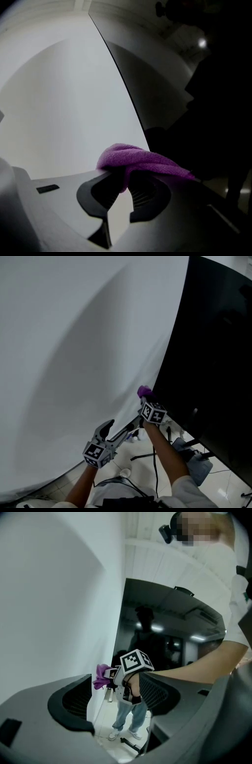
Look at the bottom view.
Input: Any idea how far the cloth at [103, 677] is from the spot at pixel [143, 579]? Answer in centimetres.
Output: ~209.7 cm
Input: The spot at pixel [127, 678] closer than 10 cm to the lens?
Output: no
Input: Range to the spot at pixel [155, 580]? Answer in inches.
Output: ~59.8 in
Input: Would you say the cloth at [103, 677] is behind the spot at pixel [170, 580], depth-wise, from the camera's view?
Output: no
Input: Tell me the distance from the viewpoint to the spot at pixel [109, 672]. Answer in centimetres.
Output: ~25.5 cm
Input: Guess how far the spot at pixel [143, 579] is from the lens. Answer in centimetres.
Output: ~152.9 cm
